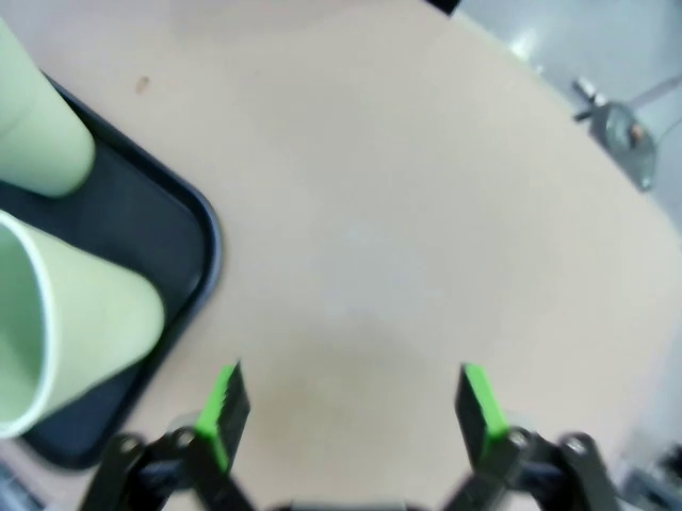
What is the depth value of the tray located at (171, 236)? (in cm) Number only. 26.2
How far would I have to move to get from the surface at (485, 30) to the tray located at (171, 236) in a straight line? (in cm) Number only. 176.8
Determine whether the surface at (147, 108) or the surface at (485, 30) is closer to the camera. surface at (147, 108)
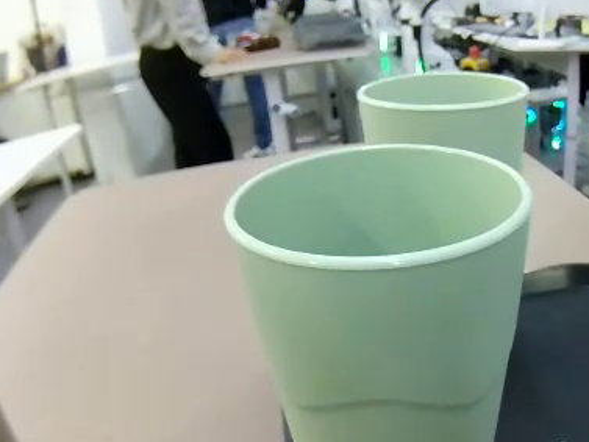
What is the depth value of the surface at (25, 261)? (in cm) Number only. 57.4
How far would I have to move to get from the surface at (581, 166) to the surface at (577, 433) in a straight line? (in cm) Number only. 249.4
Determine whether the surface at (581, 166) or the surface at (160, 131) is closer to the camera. surface at (581, 166)
